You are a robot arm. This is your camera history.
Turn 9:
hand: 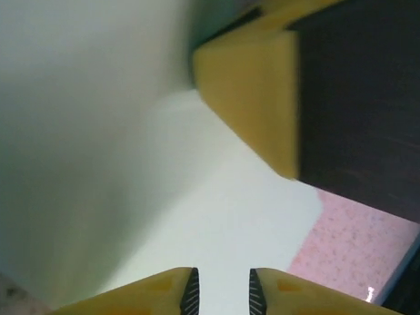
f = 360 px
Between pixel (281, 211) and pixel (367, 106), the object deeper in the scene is pixel (281, 211).
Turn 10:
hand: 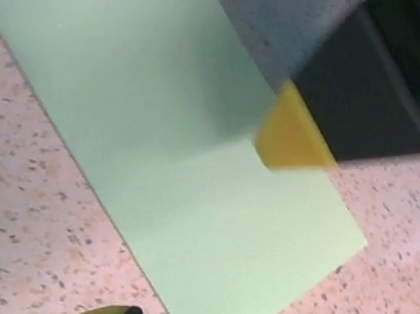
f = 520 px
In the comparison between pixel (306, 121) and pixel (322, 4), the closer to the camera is pixel (306, 121).
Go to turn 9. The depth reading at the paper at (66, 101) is 3.1 inches.
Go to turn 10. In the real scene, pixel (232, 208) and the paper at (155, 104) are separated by 2.4 inches, point to point.
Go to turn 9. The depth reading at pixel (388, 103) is 2.6 inches.
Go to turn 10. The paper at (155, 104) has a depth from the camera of 9.9 inches.
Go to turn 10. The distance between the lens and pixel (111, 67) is 9.6 inches.
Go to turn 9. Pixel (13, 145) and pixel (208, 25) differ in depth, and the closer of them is pixel (13, 145).
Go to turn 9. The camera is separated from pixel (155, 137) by 3.9 inches.
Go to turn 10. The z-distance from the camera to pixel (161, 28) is 10.3 inches.
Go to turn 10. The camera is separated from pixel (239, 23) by 11.3 inches.
